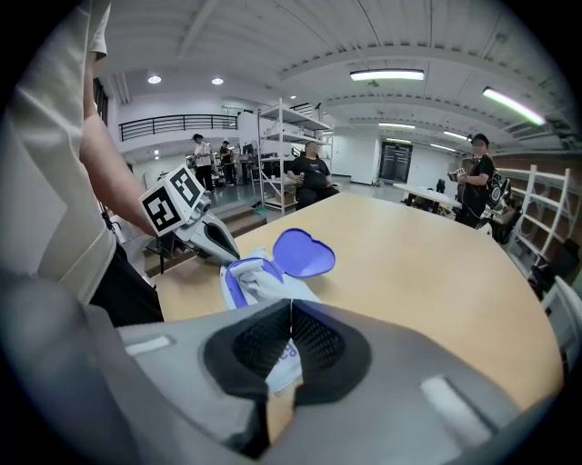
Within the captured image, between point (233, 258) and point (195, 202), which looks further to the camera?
point (233, 258)

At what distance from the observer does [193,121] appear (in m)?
5.019

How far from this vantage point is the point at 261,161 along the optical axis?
8.306 ft

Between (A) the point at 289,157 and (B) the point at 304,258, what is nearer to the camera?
(B) the point at 304,258

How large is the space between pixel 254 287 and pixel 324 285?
0.124m

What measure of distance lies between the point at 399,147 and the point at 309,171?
682.1 centimetres

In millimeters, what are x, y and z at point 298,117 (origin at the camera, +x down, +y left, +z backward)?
(-2296, -132, -2247)

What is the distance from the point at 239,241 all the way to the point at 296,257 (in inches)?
8.42

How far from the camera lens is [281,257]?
0.210m

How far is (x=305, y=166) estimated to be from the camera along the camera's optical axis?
1962mm

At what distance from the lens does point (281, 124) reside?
188.8 centimetres

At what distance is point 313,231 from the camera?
40.6cm

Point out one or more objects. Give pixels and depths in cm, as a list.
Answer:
- white wipe [260,283]: 16.8 cm

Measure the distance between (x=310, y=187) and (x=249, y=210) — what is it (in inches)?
45.51

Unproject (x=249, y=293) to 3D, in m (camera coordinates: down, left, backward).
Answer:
(0.080, 0.056, -0.167)

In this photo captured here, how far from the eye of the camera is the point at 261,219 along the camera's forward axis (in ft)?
7.376

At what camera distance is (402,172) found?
5541mm

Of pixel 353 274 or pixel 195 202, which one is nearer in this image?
pixel 195 202
